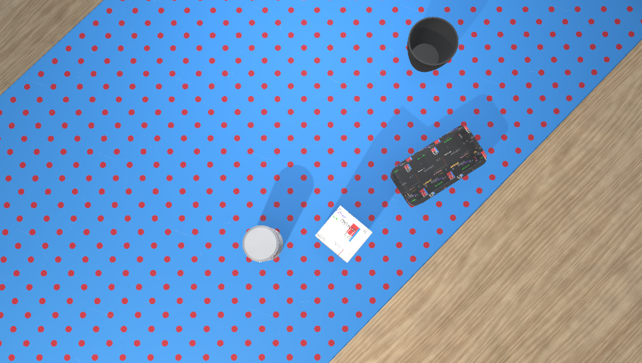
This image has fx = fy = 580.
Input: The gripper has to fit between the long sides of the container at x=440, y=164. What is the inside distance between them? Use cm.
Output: 7.4
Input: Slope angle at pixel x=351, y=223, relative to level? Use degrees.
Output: 0
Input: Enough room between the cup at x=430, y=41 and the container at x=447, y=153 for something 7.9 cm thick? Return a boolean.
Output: true
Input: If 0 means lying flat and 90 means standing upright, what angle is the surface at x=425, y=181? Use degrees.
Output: 0
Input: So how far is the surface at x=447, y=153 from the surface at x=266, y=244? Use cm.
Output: 41.6
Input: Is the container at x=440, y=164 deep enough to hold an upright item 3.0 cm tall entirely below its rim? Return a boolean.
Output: true
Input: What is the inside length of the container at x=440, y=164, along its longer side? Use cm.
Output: 15.6
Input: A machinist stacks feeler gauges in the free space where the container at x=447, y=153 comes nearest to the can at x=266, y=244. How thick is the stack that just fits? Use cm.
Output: 25.2
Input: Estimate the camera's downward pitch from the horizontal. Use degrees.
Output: 83
